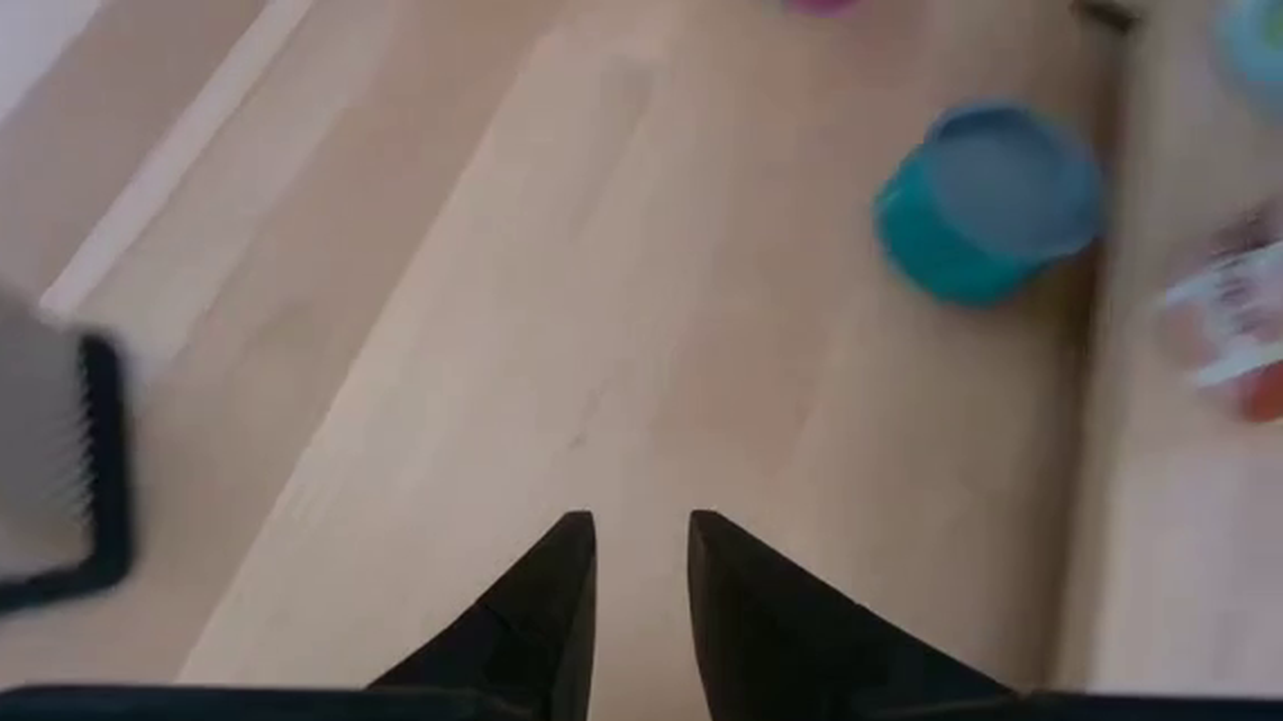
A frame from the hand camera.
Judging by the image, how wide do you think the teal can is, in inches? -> roughly 2.8 inches
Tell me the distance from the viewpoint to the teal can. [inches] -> roughly 9.6 inches
